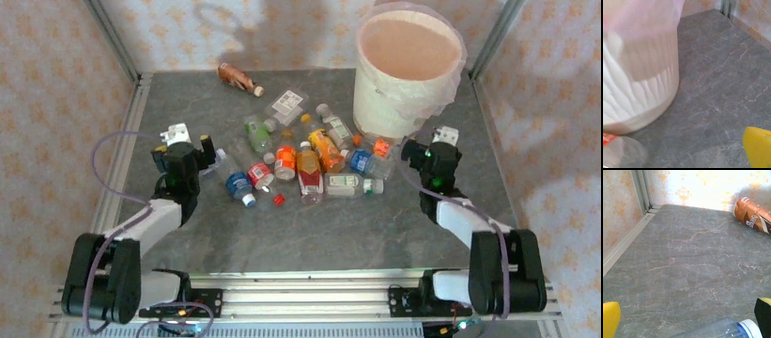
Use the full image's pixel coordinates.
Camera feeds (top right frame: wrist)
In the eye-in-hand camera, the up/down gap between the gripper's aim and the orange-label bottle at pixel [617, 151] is 9.0 cm down.
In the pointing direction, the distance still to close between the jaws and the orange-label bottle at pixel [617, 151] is 5.6 cm.
